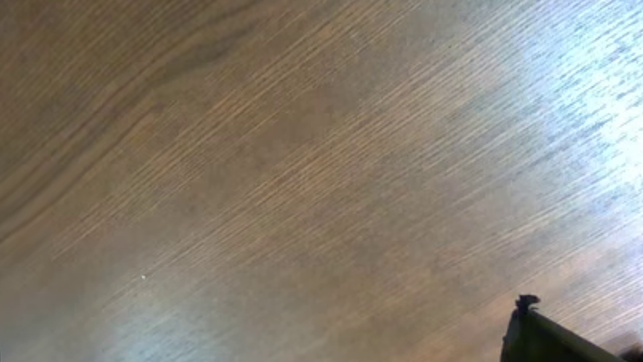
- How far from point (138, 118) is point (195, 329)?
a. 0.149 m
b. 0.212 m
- a
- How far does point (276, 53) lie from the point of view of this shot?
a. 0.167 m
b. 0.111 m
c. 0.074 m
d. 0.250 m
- d
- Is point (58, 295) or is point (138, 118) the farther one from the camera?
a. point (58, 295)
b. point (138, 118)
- a
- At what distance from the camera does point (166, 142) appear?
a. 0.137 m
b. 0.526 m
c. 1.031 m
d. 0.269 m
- d
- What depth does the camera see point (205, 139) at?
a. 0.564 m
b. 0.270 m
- b
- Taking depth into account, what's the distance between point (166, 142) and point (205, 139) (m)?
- 0.021 m.
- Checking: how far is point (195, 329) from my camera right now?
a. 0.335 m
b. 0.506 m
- a
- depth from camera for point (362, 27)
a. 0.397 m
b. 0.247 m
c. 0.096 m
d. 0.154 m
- b
